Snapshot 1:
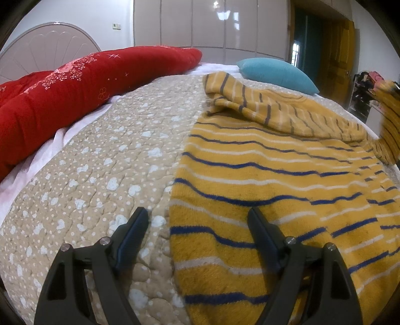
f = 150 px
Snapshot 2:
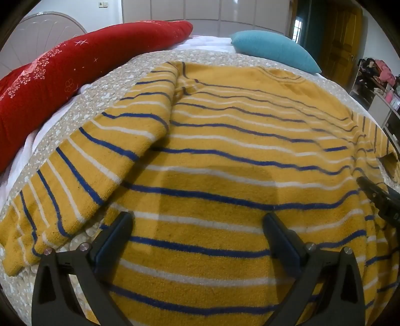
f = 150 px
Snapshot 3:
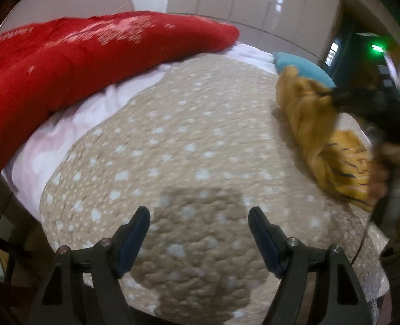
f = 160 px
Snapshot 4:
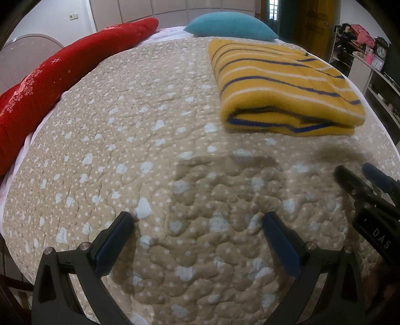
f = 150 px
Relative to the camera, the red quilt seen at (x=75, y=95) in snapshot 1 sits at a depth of 234mm.
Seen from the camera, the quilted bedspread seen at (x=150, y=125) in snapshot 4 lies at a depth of 170mm.
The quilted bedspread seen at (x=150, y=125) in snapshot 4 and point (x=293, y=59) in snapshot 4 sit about 210mm from each other.
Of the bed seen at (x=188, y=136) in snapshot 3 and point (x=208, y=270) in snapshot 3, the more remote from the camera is the bed seen at (x=188, y=136) in snapshot 3.
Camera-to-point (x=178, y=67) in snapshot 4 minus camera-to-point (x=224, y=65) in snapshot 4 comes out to 122mm.
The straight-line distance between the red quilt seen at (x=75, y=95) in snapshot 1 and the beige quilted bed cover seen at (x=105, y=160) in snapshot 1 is 237mm.
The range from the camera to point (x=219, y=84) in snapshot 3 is 387mm.
